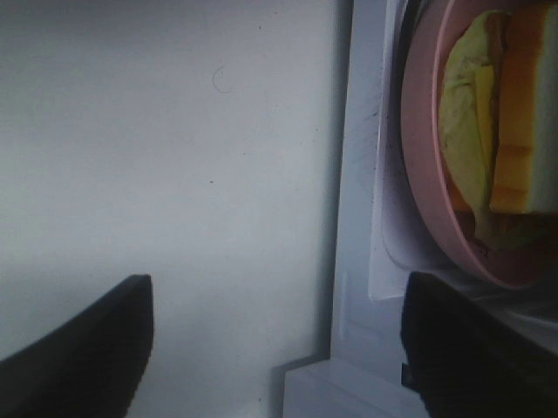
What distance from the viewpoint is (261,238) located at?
0.869 ft

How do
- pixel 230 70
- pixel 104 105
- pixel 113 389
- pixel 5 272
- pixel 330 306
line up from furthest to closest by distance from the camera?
pixel 330 306 → pixel 230 70 → pixel 104 105 → pixel 5 272 → pixel 113 389

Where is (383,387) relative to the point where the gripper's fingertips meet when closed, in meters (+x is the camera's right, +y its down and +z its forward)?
(0.049, 0.060, 0.084)

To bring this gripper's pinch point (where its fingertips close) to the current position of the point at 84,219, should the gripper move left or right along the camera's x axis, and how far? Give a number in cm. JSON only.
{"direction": "left", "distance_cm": 9.1}

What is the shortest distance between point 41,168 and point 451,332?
17.9 cm

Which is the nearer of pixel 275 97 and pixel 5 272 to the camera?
pixel 5 272

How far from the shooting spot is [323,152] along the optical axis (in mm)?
294

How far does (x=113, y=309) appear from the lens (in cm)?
9.4

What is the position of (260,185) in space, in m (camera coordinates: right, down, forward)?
(-0.011, -0.004, 0.264)

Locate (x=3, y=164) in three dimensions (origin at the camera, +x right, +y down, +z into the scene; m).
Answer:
(-0.117, -0.012, 0.186)

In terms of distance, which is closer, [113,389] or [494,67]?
[113,389]

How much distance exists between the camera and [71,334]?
0.084 meters

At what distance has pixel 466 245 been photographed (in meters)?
0.240

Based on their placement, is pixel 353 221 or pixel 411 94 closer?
pixel 411 94

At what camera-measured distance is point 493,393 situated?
0.078 m

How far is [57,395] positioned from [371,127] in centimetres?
22.2

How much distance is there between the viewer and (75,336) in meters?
0.084

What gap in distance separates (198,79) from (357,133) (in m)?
0.100

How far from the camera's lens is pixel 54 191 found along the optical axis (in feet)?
0.650

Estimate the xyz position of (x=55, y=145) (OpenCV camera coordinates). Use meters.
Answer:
(-0.101, -0.021, 0.198)

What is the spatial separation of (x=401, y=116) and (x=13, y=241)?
0.196m

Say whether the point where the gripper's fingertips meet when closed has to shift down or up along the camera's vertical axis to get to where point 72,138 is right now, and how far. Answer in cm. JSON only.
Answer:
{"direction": "up", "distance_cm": 5.6}

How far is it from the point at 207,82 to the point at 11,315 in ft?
0.482

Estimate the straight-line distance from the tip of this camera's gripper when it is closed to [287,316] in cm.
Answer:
16.4

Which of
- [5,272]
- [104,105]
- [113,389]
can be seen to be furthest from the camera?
[104,105]

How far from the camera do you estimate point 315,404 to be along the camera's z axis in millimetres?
241

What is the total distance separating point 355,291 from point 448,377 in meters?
0.139
